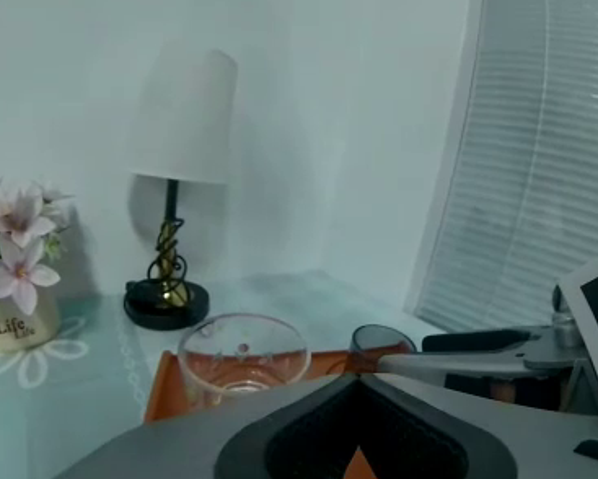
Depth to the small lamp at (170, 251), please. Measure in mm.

About 359 mm

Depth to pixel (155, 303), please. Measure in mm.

About 340 mm

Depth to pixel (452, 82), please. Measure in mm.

About 421 mm

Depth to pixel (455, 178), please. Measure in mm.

About 443 mm

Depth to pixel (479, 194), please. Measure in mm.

About 407 mm

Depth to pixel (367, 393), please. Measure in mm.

About 87 mm

